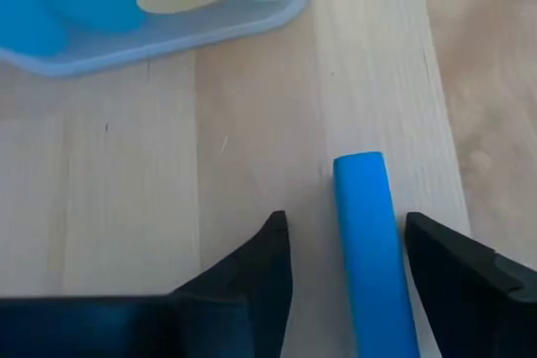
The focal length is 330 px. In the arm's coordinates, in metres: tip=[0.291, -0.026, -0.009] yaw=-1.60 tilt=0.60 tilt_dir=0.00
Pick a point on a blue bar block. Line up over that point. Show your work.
Blue bar block: at (378, 287)
Going straight down, the gripper lands at: (347, 235)
Error right in the image ≈ 0.006 m
Error up in the image ≈ -0.016 m
Image right, in the arm's axes = (cos(yaw), sin(yaw)) = (cos(-1.60), sin(-1.60)) = (-0.029, -1.000)
Image up, in the arm's axes = (-sin(yaw), cos(yaw)) = (1.000, -0.029)
Move = error right * image right + error up * image up = 0.006 * (-0.029, -1.000) + (-0.016) * (1.000, -0.029) = (-0.016, -0.006) m
Target = tip + move = (0.291, -0.026) + (-0.016, -0.006) = (0.275, -0.032) m
Length of the move = sqrt((-0.016)^2 + (-0.006)^2) = 0.017 m
Already lined up (within 0.02 m)? 0.017 < 0.02, so yes
